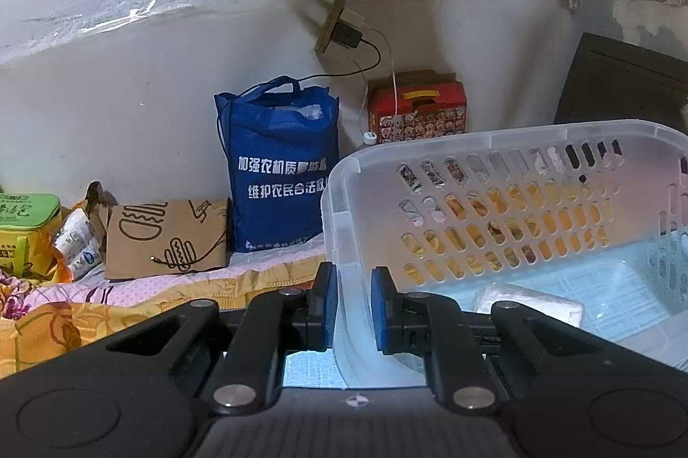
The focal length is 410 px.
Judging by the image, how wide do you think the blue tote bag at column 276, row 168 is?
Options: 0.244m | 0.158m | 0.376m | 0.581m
0.244m
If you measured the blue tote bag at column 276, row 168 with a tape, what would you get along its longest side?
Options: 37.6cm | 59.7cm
37.6cm
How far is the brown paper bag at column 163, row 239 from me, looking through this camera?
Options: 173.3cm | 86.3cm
86.3cm
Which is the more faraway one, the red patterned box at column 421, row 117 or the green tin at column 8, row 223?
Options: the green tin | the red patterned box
the red patterned box
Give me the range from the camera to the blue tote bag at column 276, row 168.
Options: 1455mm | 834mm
834mm
